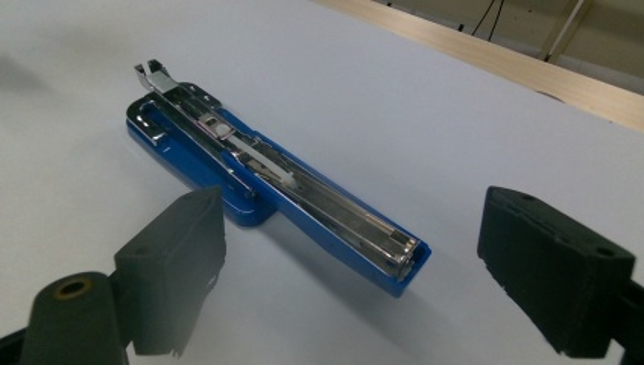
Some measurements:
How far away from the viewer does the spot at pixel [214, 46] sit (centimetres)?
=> 31.1
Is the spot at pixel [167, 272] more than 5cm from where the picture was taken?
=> yes
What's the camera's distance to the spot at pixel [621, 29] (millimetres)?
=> 1033
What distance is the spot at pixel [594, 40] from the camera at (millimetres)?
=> 1082
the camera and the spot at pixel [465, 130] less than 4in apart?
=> no
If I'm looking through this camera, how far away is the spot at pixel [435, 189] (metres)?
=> 0.202
